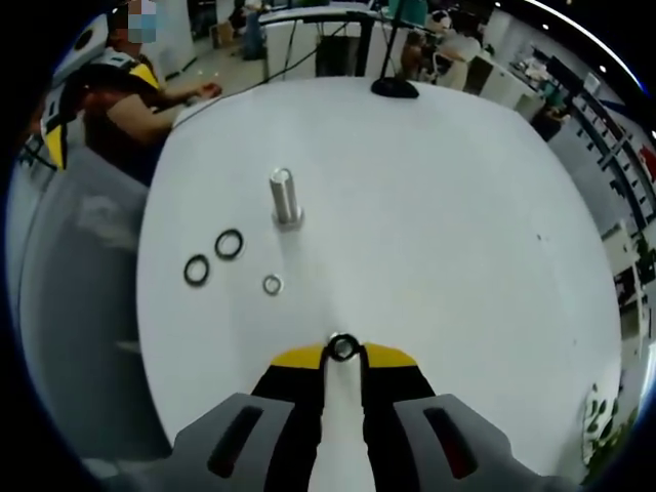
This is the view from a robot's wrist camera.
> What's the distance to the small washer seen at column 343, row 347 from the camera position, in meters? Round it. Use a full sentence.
Looking through the camera, the small washer seen at column 343, row 347 is about 0.12 meters away.
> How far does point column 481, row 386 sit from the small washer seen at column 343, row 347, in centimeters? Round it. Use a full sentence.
From the small washer seen at column 343, row 347 to point column 481, row 386 it is 18 centimeters.
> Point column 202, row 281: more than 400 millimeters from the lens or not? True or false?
false
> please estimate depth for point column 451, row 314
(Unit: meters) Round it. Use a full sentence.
The distance between the lens and point column 451, row 314 is 0.20 meters.
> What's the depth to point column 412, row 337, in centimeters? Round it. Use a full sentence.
The distance between the lens and point column 412, row 337 is 18 centimeters.
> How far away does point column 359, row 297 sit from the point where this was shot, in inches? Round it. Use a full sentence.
The camera sees point column 359, row 297 at a depth of 8 inches.
